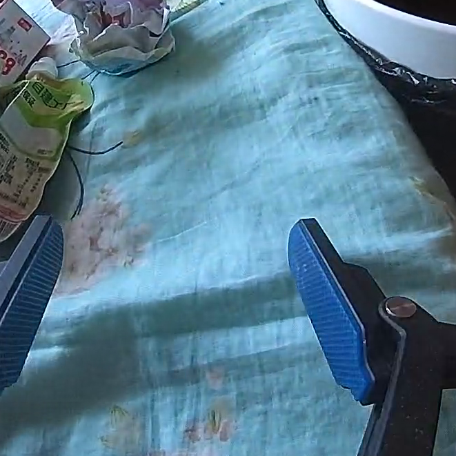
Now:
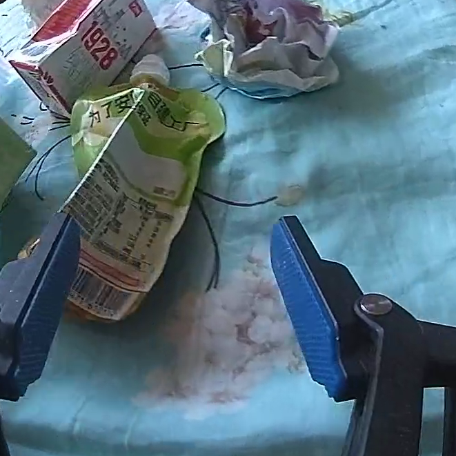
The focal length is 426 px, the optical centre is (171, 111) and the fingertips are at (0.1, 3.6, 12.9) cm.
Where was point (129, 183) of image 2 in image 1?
[17, 147]
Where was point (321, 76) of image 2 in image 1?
[159, 49]
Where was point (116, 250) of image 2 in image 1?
[9, 195]
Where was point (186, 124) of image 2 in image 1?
[66, 104]
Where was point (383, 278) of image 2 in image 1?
[194, 190]
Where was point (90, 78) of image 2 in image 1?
out of view
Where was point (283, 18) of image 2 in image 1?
[129, 9]
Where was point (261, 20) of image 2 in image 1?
[110, 13]
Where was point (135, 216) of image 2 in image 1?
[23, 172]
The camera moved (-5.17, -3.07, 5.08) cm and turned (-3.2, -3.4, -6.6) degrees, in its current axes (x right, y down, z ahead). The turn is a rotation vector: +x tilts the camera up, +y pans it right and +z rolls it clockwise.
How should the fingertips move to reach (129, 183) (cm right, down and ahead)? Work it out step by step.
In image 1: (17, 147)
Lens distortion: too large to triangulate
Depth ≈ 16.2 cm
Right of the camera = (x - centre x) * depth / focal length = (129 - 171) * 16.2 / 426 = -1.6 cm
Down from the camera = (y - centre y) * depth / focal length = (183 - 111) * 16.2 / 426 = 2.7 cm
From the fingertips = (right, down, depth) - fingertips = (-1.6, 2.7, 16.2) - (0.1, 3.6, 12.9) = (-1.7, -0.9, 3.3) cm
Between the fingers? no
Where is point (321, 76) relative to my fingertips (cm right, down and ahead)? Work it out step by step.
In image 1: (159, 49)
Lens distortion: small
Corrected for the turn = (159, 49) rotated by (3.2, 3.4, 6.6) degrees = (193, 25)
Disparity in x = 193 - 321 = -128 px
Pixels from centre = 193 - 171 = 22 px
Depth = (focal length * move right - pixels from centre * move ahead) / disparity = (426 * (-5.17) - 22 * 5.08) / (-128) = (-2202.42 - 111.76) / (-128) = -2314.18 / (-128) = 18.1 cm
Right of the camera ≈ 6.6 cm
Down from the camera ≈ -1.5 cm
From the fingertips = (right, down, depth) - fingertips = (6.6, -1.5, 18.1) - (0.1, 3.6, 12.9) = (6.5, -5.1, 5.2) cm
Between the fingers? no
